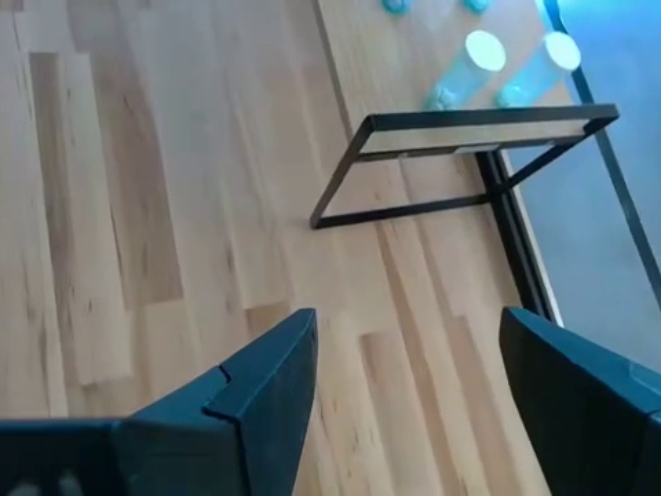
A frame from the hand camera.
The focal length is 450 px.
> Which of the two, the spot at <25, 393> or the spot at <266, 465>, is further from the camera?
The spot at <25, 393> sits farther back.
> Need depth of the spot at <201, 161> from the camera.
That's 40.6 cm.
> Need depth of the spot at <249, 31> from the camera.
About 45.4 cm.
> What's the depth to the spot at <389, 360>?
40.0 cm, roughly.
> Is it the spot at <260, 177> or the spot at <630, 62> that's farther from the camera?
I think the spot at <630, 62>.
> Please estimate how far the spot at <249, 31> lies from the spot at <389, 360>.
It comes to 34.9 cm.
